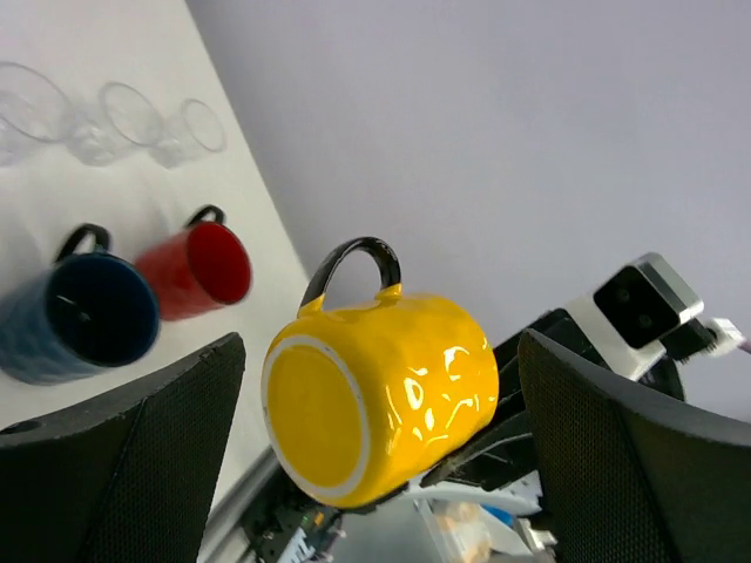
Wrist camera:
With pixel columns counted from the left edge, is the centre column minus the dark blue mug at pixel x=79, y=321's column positive or negative? Answer: Positive.
After a quarter turn to the right, which edge would the red mug at pixel x=217, y=269 be closer to, the top or bottom? Answer: Top.
If the red mug at pixel x=217, y=269 shifted slightly left in the frame, would the horizontal distance between the red mug at pixel x=217, y=269 and the dark blue mug at pixel x=79, y=321 shrink? Answer: Yes.
Leaving out the nearer of the orange-yellow mug at pixel x=377, y=386 and the red mug at pixel x=217, y=269 to the camera, is the orange-yellow mug at pixel x=377, y=386 the one left? Answer: No.
